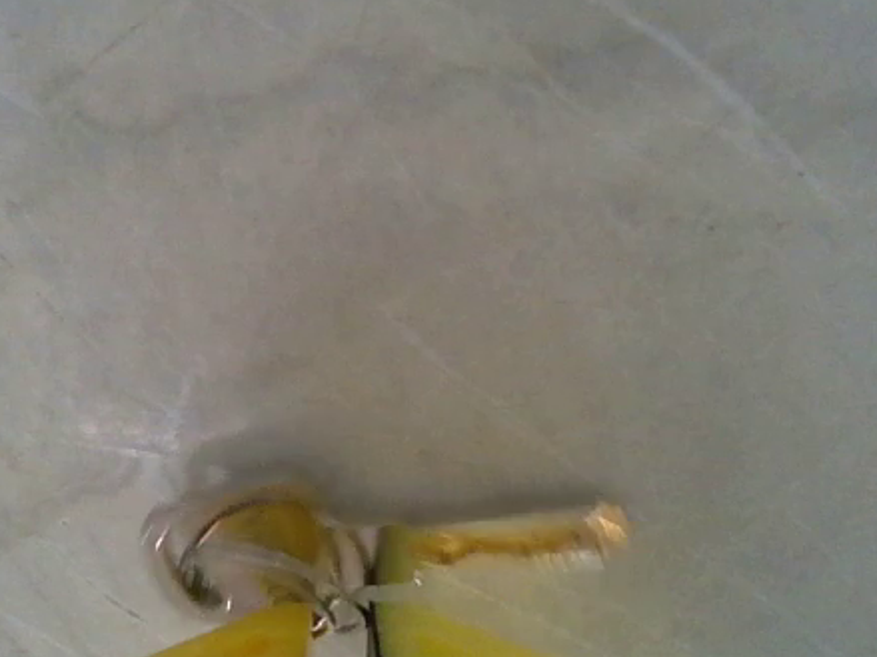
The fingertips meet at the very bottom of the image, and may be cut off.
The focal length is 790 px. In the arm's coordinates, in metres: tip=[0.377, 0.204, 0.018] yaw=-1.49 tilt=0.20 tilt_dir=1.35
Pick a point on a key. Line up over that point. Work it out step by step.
Key: at (520, 544)
Where the gripper would land: (347, 627)
Offset right in the picture ≈ 0.019 m
Offset up in the picture ≈ 0.013 m
Picture right, in the arm's axes = (cos(yaw), sin(yaw)) = (cos(-1.49), sin(-1.49)) = (0.081, -0.997)
Picture up, in the arm's axes = (-sin(yaw), cos(yaw)) = (0.997, 0.081)
Move = offset right × picture right + offset up × picture up = 0.019 × (0.081, -0.997) + 0.013 × (0.997, 0.081) = (0.014, -0.018) m
New position = tip + move = (0.377, 0.204) + (0.014, -0.018) = (0.391, 0.186) m
Length of the move = √(0.014² + (-0.018)²) = 0.023 m
Lined up before moving (within 0.02 m)? 0.023 ≥ 0.02, so no
